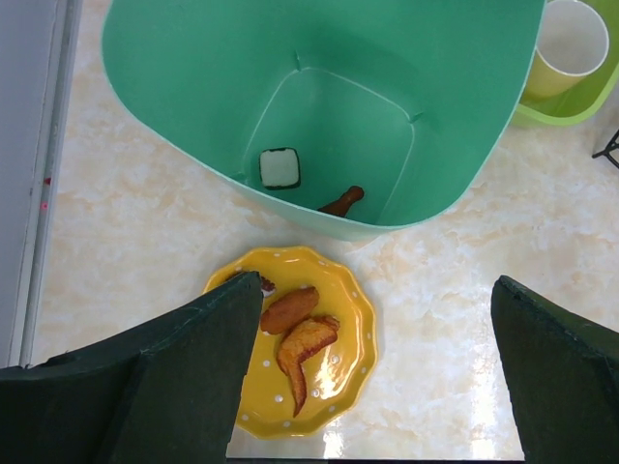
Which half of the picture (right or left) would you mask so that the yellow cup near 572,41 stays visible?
left
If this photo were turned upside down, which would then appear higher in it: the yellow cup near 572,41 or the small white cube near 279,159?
the small white cube
